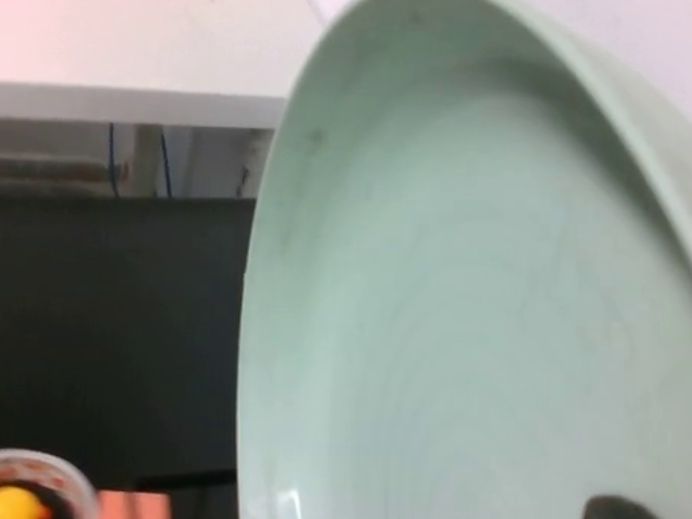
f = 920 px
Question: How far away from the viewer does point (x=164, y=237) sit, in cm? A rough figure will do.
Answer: 70 cm

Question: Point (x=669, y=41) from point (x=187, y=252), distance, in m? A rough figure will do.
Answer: 0.36 m

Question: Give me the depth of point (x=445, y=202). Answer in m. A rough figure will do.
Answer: 0.20 m

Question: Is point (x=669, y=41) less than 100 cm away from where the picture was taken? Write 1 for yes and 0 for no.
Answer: 1

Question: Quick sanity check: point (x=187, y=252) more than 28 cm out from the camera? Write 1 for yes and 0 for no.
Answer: 1

